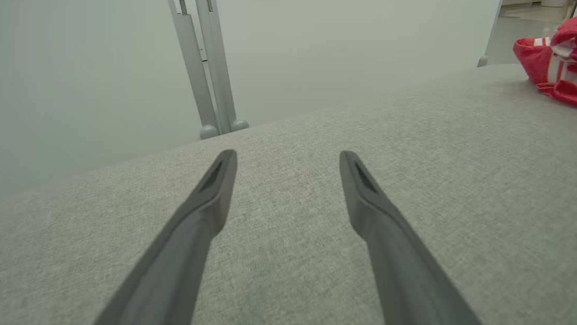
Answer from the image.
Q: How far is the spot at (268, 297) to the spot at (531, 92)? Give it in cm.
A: 37.8
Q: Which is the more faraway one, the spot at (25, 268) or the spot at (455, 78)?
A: spot at (455, 78)
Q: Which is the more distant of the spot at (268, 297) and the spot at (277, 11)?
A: spot at (277, 11)
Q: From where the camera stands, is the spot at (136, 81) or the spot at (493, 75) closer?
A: spot at (493, 75)
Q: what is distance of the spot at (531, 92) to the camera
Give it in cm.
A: 29.9
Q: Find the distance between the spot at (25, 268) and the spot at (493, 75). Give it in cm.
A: 53.3
